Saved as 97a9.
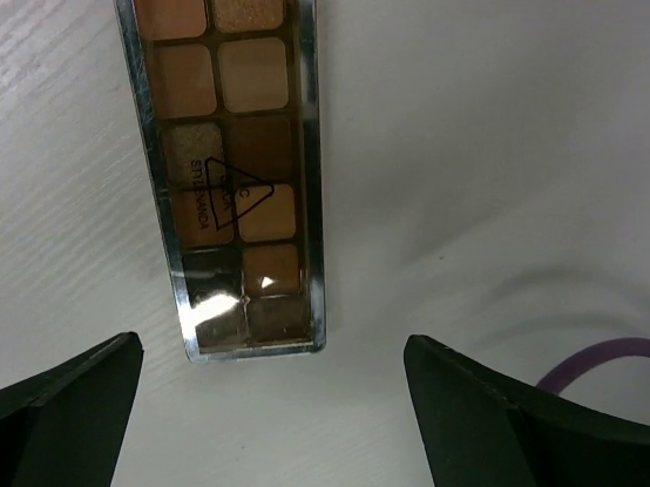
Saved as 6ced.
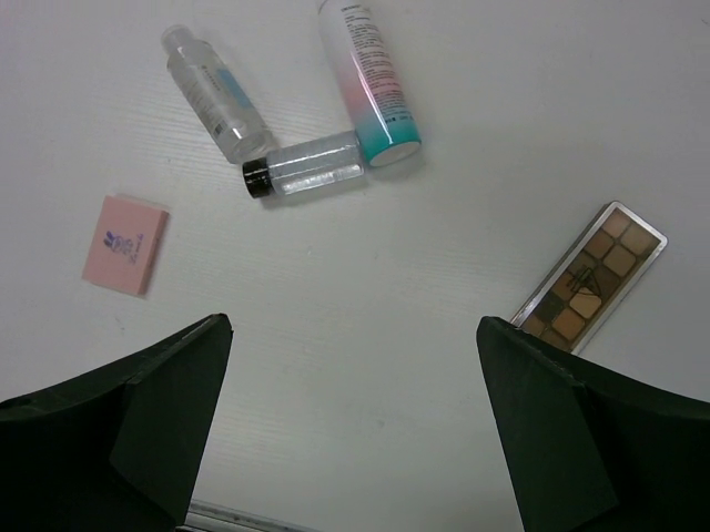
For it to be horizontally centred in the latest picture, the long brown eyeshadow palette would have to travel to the left.
